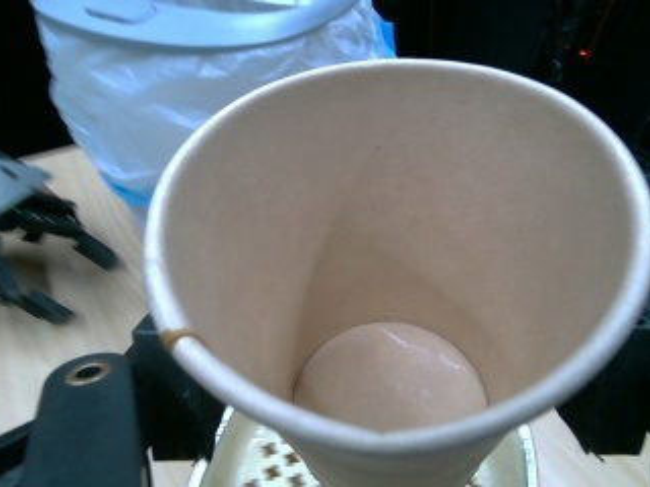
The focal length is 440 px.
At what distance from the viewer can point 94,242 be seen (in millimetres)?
425

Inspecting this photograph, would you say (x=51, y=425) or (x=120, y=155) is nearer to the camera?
(x=51, y=425)

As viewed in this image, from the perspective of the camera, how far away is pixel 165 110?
25.7cm

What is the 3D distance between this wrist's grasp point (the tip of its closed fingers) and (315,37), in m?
0.198

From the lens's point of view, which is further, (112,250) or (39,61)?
(39,61)

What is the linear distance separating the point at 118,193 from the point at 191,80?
0.406 feet

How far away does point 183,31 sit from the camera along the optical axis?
0.761 feet

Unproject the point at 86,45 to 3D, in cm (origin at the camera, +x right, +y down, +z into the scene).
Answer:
(-13.4, -11.2, 25.3)

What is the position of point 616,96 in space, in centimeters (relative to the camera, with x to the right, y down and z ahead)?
(113.0, -57.0, 165.3)

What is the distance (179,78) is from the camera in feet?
0.798

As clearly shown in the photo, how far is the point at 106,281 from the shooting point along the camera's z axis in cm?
42.7

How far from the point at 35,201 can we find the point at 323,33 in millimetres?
299

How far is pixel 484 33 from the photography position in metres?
1.642

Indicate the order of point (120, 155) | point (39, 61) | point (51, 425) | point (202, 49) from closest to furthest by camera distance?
point (51, 425), point (202, 49), point (120, 155), point (39, 61)

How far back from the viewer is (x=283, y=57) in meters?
0.248

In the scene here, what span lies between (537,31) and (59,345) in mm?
1700

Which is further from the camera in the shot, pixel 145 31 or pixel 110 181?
pixel 110 181

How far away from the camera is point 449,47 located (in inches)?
69.83

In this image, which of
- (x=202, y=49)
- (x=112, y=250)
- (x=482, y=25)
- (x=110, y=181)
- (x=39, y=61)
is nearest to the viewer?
(x=202, y=49)

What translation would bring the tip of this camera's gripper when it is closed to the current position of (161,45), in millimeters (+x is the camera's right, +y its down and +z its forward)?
(-99, -110, 122)

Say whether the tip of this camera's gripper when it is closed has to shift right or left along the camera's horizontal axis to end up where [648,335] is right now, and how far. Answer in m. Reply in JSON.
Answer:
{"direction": "right", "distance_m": 0.033}

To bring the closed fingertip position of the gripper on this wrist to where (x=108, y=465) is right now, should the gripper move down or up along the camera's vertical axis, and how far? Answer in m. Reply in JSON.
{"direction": "down", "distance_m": 0.017}

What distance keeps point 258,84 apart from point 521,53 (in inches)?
64.84

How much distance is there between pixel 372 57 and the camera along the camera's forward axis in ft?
0.966

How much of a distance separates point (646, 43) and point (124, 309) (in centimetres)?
185.2

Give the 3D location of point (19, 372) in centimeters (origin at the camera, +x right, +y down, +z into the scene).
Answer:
(-24.2, 10.3, 35.8)

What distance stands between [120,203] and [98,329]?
0.174m
